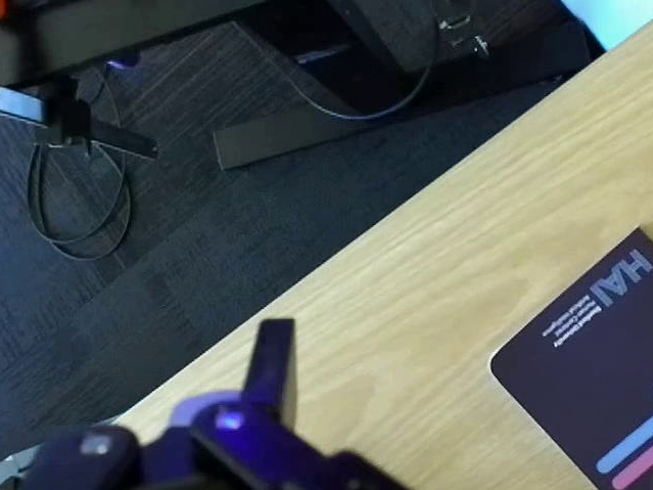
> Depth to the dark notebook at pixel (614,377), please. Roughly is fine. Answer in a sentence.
The depth of the dark notebook at pixel (614,377) is 48 cm.
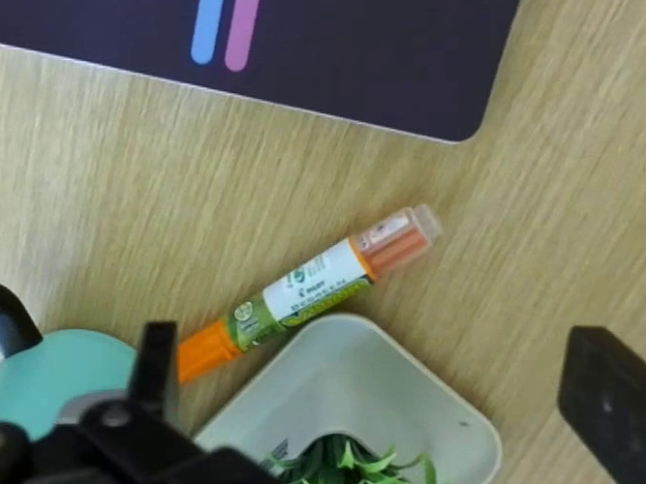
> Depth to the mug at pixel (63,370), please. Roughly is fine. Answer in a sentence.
The depth of the mug at pixel (63,370) is 28 cm.
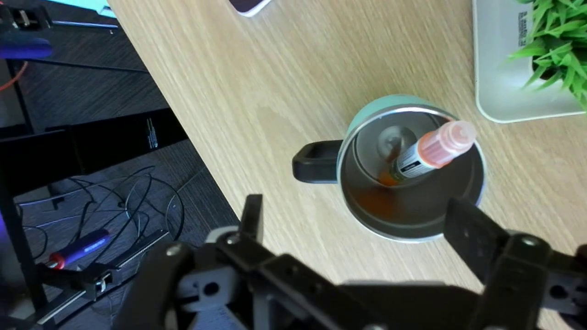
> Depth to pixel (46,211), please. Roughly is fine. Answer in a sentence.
The depth of pixel (46,211) is 128 cm.
